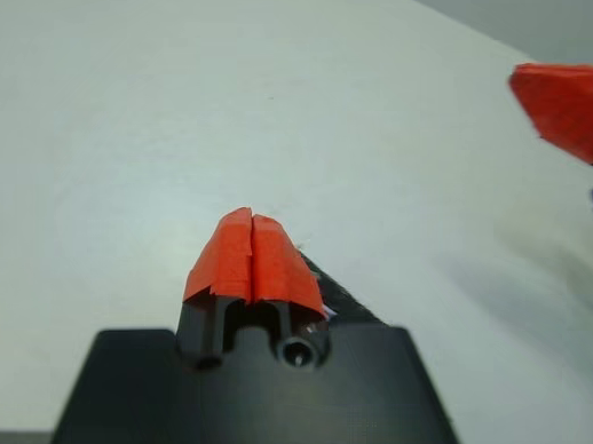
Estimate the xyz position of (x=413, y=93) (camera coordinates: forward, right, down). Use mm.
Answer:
(378, 116, -128)

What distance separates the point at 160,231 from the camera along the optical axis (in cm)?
15.8

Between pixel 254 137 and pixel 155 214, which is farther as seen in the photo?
pixel 254 137

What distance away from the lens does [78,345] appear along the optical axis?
0.111 metres

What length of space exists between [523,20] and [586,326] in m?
0.612

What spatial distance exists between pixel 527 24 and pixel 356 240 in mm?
645

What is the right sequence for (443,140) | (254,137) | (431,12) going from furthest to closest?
(431,12) > (443,140) > (254,137)

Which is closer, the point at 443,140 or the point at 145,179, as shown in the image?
the point at 145,179

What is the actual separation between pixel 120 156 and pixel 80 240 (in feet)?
0.207

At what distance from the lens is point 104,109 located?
0.686 feet

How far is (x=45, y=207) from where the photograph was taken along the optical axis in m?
0.146

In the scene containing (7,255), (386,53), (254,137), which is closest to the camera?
(7,255)

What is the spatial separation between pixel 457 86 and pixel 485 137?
111mm

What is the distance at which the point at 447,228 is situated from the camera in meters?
0.232

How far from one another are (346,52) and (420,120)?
130mm

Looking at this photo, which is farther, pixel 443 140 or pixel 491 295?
pixel 443 140

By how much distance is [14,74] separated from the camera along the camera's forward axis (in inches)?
8.03

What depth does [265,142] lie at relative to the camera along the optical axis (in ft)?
0.780

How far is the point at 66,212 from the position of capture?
14.8 centimetres

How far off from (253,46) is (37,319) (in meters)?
0.311

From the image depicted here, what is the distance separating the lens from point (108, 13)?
0.979 ft

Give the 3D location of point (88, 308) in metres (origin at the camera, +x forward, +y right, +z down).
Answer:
(0.121, -0.080, 0.033)

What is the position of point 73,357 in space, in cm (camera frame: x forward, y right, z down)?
(10.8, -7.7, 4.7)
